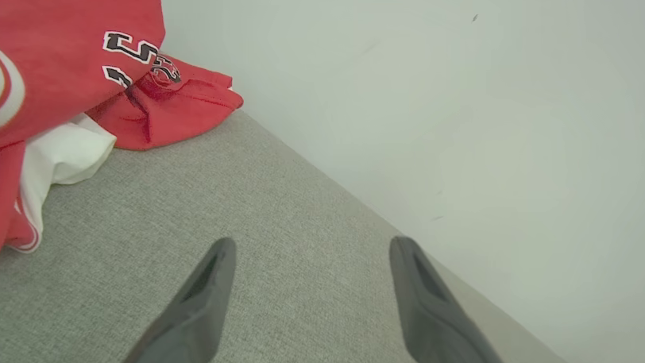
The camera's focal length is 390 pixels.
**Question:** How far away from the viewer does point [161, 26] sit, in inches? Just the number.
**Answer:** 12.8

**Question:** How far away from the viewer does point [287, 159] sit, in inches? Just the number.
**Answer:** 16.7

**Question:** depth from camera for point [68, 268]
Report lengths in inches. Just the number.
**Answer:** 7.3

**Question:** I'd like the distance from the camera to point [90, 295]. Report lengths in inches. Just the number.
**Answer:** 7.1

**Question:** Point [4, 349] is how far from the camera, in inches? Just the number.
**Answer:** 5.8

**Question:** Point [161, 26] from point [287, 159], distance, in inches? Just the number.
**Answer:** 6.8

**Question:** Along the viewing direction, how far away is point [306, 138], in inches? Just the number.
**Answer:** 24.3

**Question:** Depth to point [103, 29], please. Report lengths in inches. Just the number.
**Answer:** 10.6

